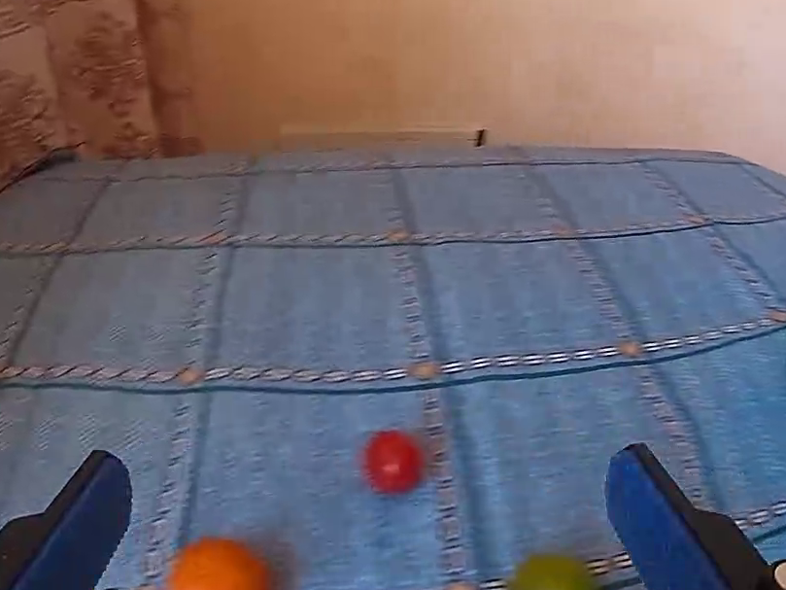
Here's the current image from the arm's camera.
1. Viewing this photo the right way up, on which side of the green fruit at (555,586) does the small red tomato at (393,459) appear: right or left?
left
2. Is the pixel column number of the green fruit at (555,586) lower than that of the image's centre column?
no
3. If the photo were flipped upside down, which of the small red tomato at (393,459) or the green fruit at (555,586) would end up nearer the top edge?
the green fruit
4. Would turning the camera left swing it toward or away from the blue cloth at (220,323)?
toward
